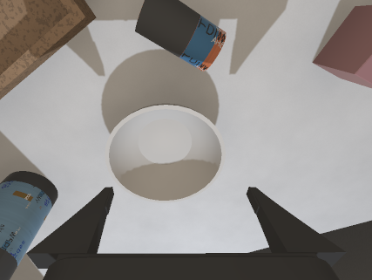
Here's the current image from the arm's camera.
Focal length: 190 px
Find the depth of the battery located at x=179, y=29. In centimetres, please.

11.3 centimetres

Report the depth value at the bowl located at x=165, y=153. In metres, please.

0.180 metres

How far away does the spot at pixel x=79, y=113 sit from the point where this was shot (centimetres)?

15.5 centimetres

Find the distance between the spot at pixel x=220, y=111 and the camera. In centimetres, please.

17.0 centimetres

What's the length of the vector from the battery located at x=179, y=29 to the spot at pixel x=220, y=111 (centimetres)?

7.5 centimetres

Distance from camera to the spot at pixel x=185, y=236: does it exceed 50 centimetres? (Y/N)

N

